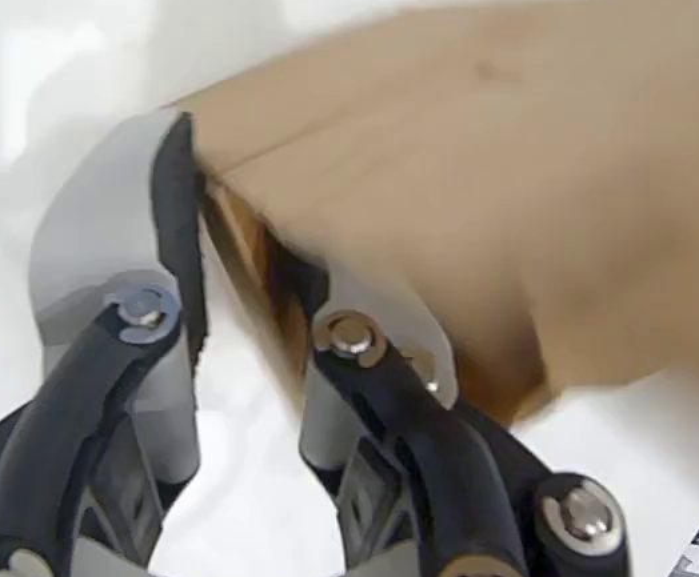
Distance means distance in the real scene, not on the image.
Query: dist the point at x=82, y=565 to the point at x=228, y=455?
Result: distance from the point at x=82, y=565 to the point at x=228, y=455 is roughly 14.5 centimetres
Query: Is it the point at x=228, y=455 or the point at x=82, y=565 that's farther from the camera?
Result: Of the point at x=228, y=455 and the point at x=82, y=565, the camera is farther from the point at x=228, y=455.
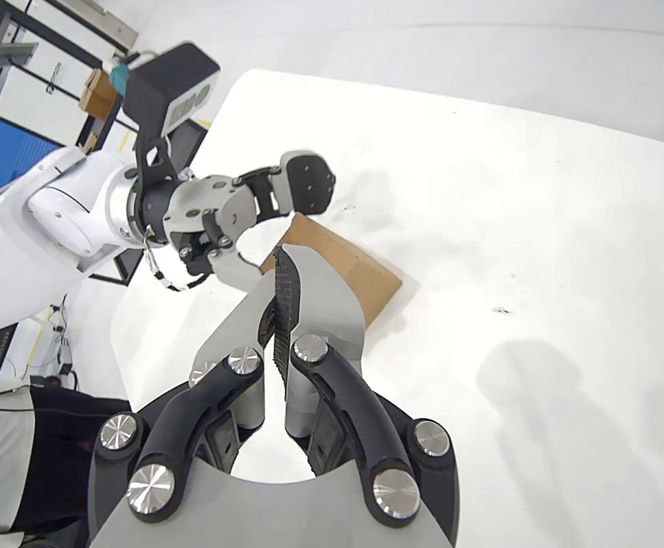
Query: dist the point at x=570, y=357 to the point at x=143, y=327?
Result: distance from the point at x=570, y=357 to the point at x=143, y=327 is roughly 60.2 centimetres
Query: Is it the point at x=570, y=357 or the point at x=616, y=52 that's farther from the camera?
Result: Of the point at x=570, y=357 and the point at x=616, y=52, the camera is farther from the point at x=616, y=52.
